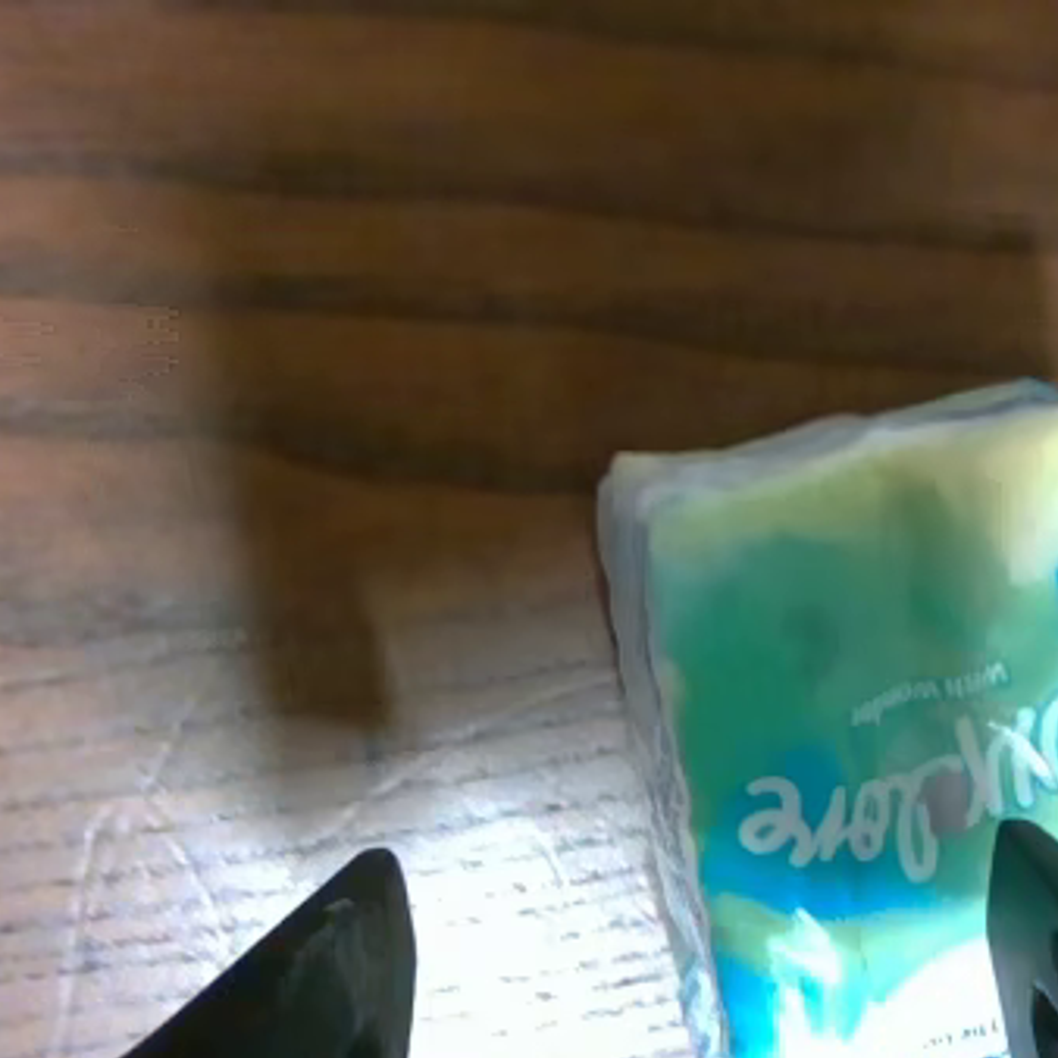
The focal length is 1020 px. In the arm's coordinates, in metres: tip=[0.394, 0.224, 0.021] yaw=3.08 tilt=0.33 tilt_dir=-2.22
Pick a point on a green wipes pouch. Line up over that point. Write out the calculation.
Green wipes pouch: at (884, 574)
Spot straight below the gripper: (644, 849)
Error right in the image ≈ 0.021 m
Error up in the image ≈ 0.032 m
Image right, in the arm's axes = (cos(yaw), sin(yaw)) = (cos(3.08), sin(3.08)) = (-0.998, 0.062)
Image up, in the arm's axes = (-sin(yaw), cos(yaw)) = (-0.062, -0.998)
Move = error right × image right + error up × image up = 0.021 × (-0.998, 0.062) + 0.032 × (-0.062, -0.998) = (-0.023, -0.031) m
Goal = tip + move = (0.394, 0.224) + (-0.023, -0.031) = (0.371, 0.193) m
Length of the move = √((-0.023)² + (-0.031)²) = 0.039 m
Lined up already (within 0.02 m)? 0.039 ≥ 0.02, so no
